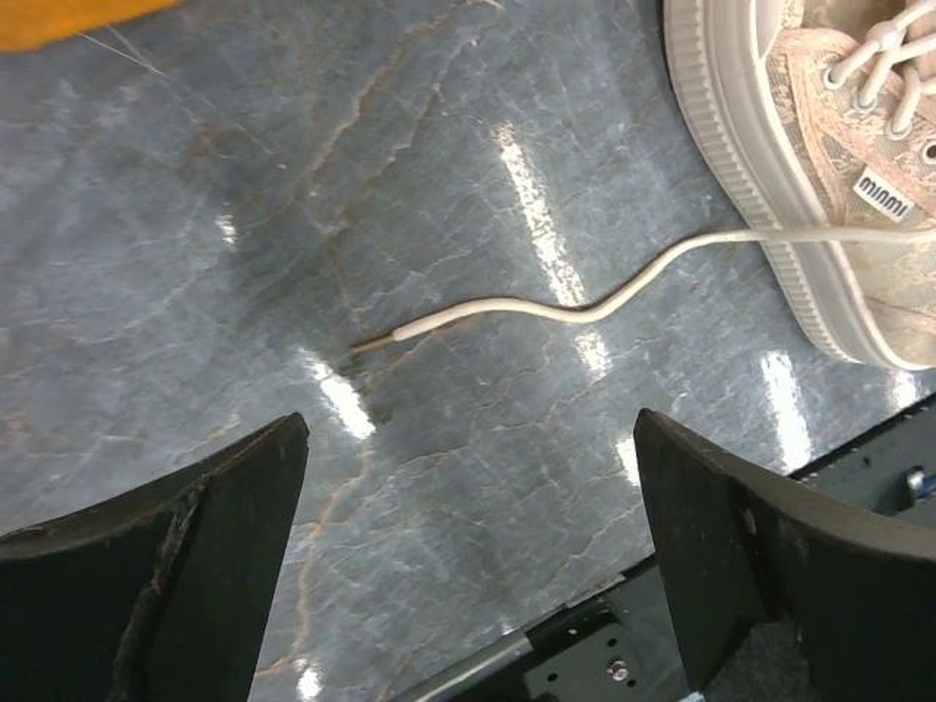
How far is the shoe at (808, 106) laterally from where the fingertips are, in metres?
right: 0.128 m
Ignoring left-right and up-down, how far ahead of the fingers along the approach axis is the shoe at (808, 106), in metres?
about 0.128 m
